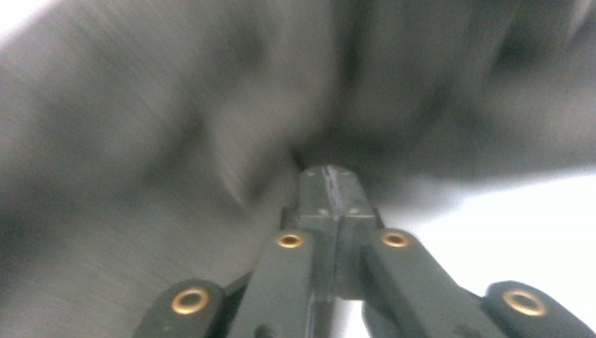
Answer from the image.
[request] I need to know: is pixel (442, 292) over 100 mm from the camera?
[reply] no
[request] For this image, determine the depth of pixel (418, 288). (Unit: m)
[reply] 0.059 m
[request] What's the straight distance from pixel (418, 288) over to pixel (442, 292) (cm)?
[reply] 0.4 cm
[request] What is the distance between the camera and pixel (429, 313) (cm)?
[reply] 5.4 cm
